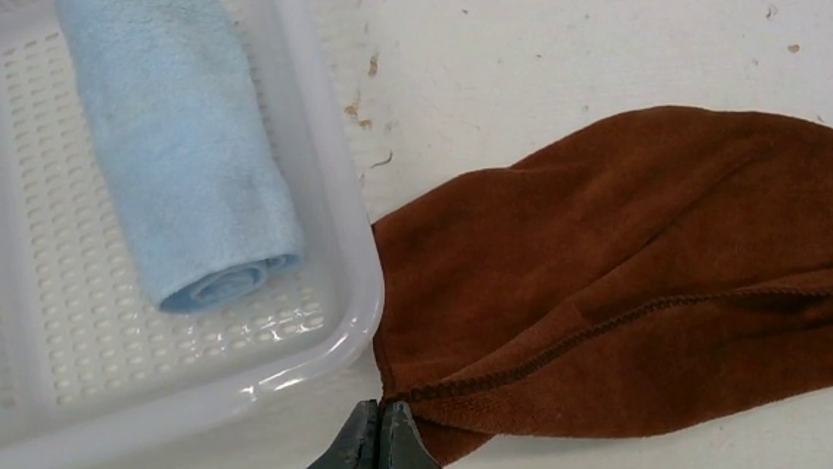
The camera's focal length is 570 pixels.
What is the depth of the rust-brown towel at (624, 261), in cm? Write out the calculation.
Physical size: about 18.0 cm
Edge pixels: (606, 119), (647, 434)
Size in the image = sqrt((647 - 606)^2 + (434 - 119)^2) = 318 px
Depth = focal length * physical size / size in the image = 570 * 18.0 / 318 = 32.3 cm
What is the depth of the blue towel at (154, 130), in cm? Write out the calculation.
Physical size: about 8.9 cm
Edge pixels: (94, 150), (256, 98)
Size in the image = sqrt((256 - 94)^2 + (150 - 98)^2) = 170 px
Depth = focal length * physical size / size in the image = 570 * 8.9 / 170 = 29.8 cm
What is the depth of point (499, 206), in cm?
32.2
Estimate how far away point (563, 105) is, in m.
0.341
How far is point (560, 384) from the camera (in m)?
0.292
